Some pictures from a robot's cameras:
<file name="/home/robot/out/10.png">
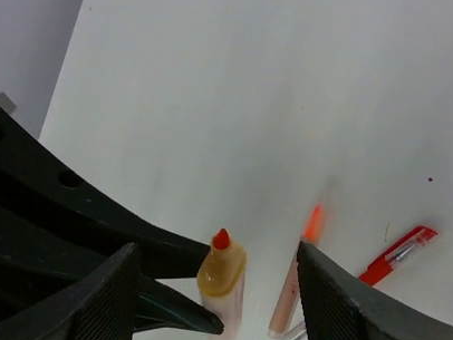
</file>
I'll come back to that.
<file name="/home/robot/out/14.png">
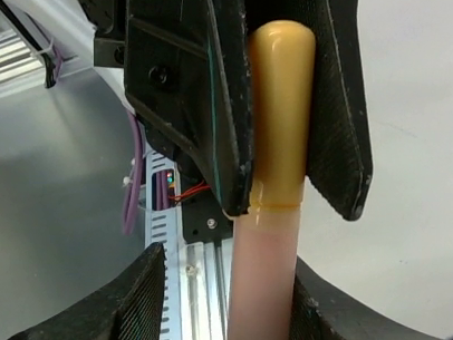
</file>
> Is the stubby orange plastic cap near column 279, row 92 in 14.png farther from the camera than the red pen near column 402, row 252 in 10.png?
no
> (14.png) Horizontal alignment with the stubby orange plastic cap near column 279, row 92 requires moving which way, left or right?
right
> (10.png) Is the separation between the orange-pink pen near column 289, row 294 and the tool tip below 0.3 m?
yes
